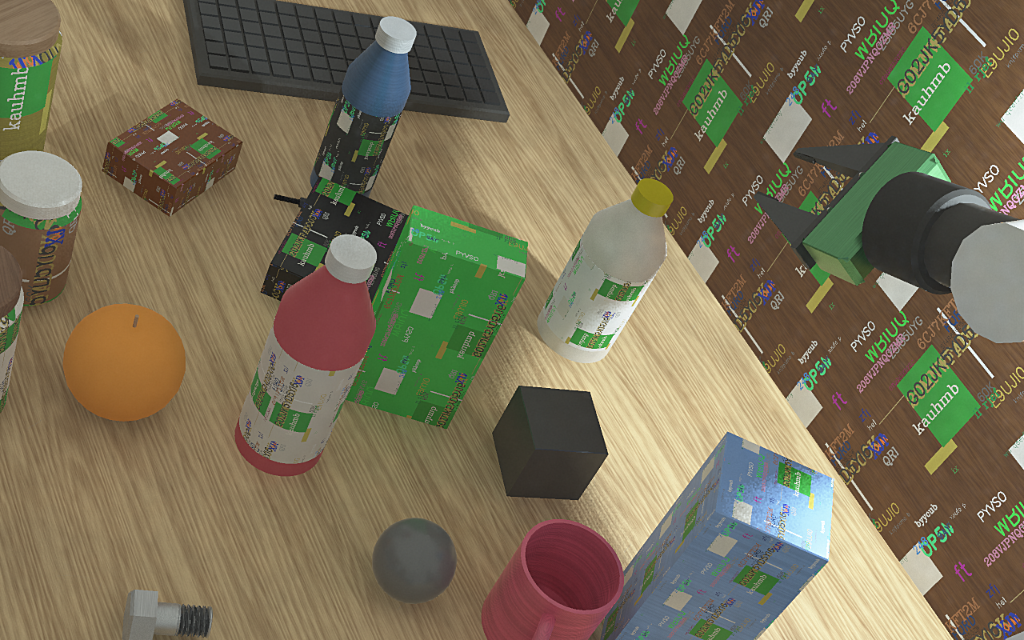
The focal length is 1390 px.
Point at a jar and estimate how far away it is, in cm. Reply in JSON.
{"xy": [39, 220], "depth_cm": 93.5}
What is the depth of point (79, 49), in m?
1.204
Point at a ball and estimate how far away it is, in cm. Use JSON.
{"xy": [414, 561], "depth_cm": 90.1}
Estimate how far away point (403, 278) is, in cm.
95.2
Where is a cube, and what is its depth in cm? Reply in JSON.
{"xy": [549, 443], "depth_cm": 100.3}
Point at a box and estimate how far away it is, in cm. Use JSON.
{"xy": [171, 157], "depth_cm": 110.5}
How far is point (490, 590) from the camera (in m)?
0.956
